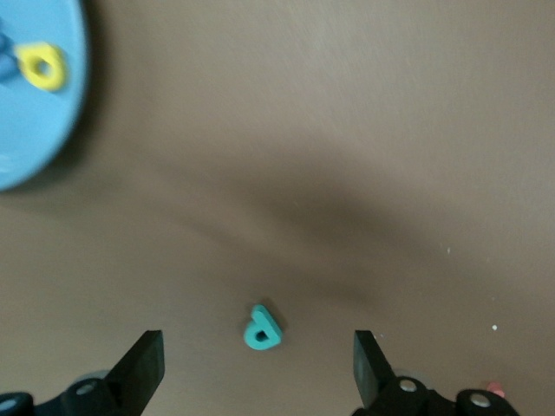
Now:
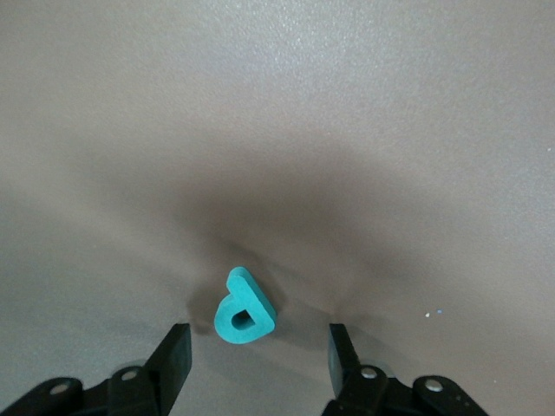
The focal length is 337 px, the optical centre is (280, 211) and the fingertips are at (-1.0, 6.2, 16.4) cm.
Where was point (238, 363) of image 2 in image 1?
[257, 361]
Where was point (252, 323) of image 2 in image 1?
[267, 338]
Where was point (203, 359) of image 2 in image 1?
[236, 357]
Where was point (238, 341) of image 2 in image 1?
[257, 347]
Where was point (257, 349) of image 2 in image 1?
[270, 353]
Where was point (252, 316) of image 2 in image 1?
[267, 334]
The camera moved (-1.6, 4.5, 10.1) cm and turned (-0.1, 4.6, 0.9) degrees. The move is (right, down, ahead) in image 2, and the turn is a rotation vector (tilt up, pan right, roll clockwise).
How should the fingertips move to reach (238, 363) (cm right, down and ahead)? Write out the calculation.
Match in image 1: (257, 361)
Lens distortion: small
With the camera's turn undone = (257, 361) rotated by (0.1, -4.6, -0.9) degrees = (232, 362)
Shift in x = 232 - 238 = -6 px, too small to triangulate
Depth ≈ 16.2 cm
Right of the camera = (x - centre x) × depth / focal length = (238 - 280) × 16.2 / 337 = -2.0 cm
Down from the camera = (y - centre y) × depth / focal length = (363 - 211) × 16.2 / 337 = 7.3 cm
From the fingertips = (right, down, depth) - fingertips = (-2.0, 7.3, 16.2) - (-1.0, 6.2, 16.4) = (-1.0, 1.1, -0.2) cm
Between the fingers? maybe
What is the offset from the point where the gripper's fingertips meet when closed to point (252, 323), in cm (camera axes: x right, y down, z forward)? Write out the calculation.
Match in image 1: (267, 338)
Lens distortion: small
With the camera's turn undone = (267, 338) rotated by (0.1, -4.6, -0.9) degrees = (242, 339)
Shift in y = 339 - 323 = 16 px
Pixels from centre = 339 - 211 = 128 px
Depth = (focal length × move down - pixels from centre × move ahead) / shift = (337 × 4.5 - 128 × 10.1) / 16 = (1516.5 - 1292.8) / 16 = 223.7 / 16 = 14.0 cm
Right of the camera = (x - centre x) × depth / focal length = (252 - 280) × 14.0 / 337 = -1.2 cm
Down from the camera = (y - centre y) × depth / focal length = (323 - 211) × 14.0 / 337 = 4.7 cm
From the fingertips = (right, down, depth) - fingertips = (-1.2, 4.7, 14.0) - (-1.0, 6.2, 16.4) = (-0.2, -1.5, -2.4) cm
Between the fingers? maybe
